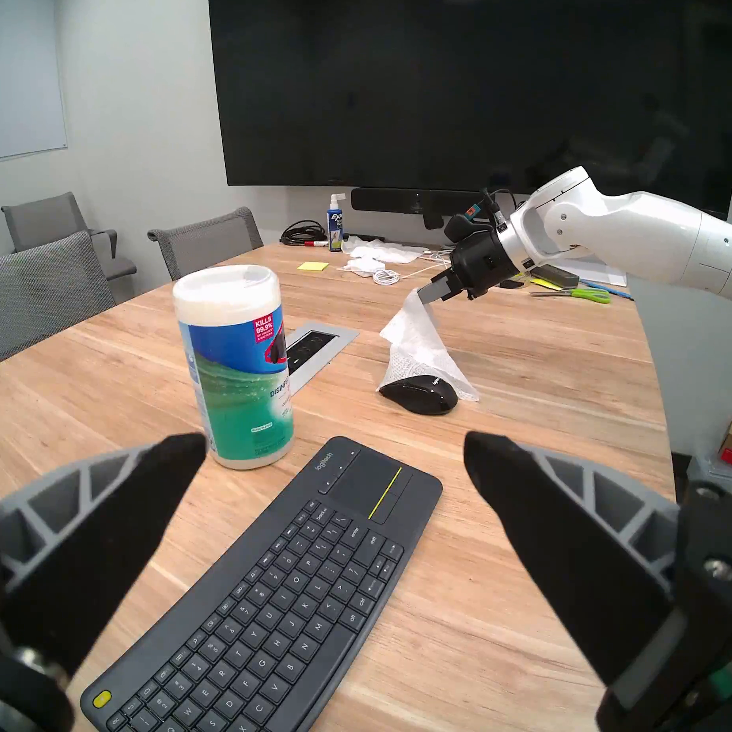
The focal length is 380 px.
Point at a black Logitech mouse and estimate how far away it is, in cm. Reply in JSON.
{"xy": [426, 395], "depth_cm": 50.9}
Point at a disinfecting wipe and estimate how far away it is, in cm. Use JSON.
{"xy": [226, 305], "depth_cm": 34.6}
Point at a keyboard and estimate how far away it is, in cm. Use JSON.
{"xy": [251, 654], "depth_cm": 24.6}
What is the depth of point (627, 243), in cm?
39.2
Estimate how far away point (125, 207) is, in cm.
211.3
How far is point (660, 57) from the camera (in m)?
0.74
